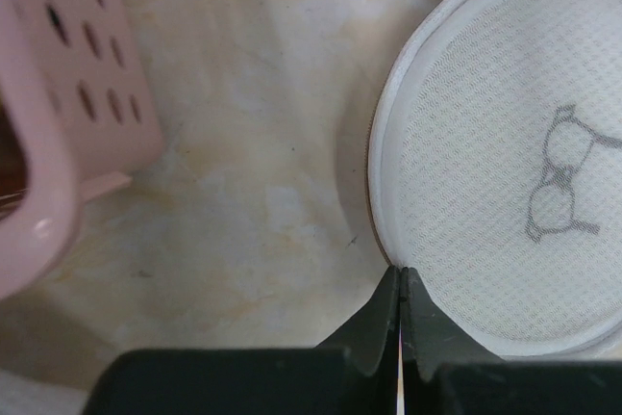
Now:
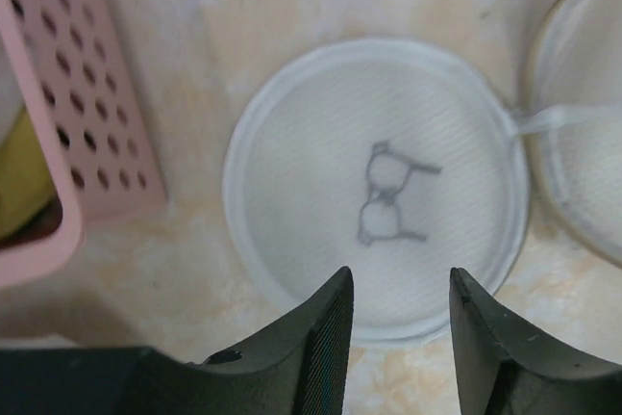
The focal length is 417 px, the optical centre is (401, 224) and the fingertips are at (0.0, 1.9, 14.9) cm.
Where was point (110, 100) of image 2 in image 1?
out of view
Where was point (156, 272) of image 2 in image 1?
[143, 256]
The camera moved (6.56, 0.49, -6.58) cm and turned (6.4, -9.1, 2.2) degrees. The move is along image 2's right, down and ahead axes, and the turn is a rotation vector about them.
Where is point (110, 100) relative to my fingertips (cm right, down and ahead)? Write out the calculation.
Same point in image 1: out of view, so can't triangulate
Depth ≈ 18.0 cm
Right of the camera ≈ -12.8 cm
Down from the camera ≈ -5.4 cm
Offset = (right, down, depth) − fingertips = (-12.8, -5.4, 18.0) − (0.0, 1.9, 14.9) = (-12.8, -7.3, 3.1) cm
Would closing now pinch that exact spot? no
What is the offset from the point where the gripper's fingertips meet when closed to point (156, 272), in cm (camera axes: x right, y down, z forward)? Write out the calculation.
Same point in image 1: (143, 256)
Lens distortion: small
Corrected for the turn = (143, 256) rotated by (-6.4, 9.1, -2.2) degrees = (226, 307)
Shift in x = 226 − 156 = 70 px
Pixels from centre = 226 − 401 = -175 px
Depth = (focal length × move right − pixels from centre × move ahead) ÷ shift = (417 × 6.56 − (-175) × (-6.58)) ÷ 70 = (2735.52 − 1151.5) ÷ 70 = 1584.02 ÷ 70 = 22.6 cm
Right of the camera ≈ -13.4 cm
Down from the camera ≈ 2.7 cm
Offset = (right, down, depth) − fingertips = (-13.4, 2.7, 22.6) − (0.0, 1.9, 14.9) = (-13.4, 0.8, 7.7) cm
Would closing now pinch that exact spot? no
